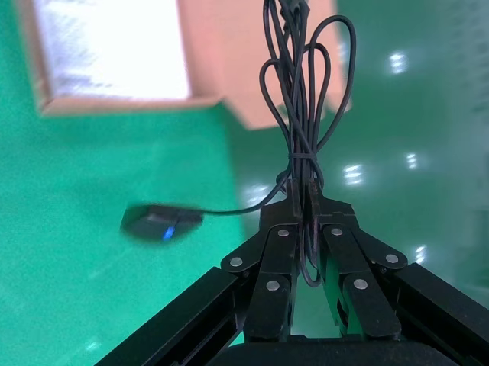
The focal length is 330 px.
The black mouse at <155, 223> width?
[a] 3.1 cm [b] 1.5 cm [c] 2.2 cm [d] 4.4 cm
[d]
What's your best estimate of how long the black mouse at <155, 223> is?
[a] 9.0 cm [b] 4.2 cm [c] 19.2 cm
[a]
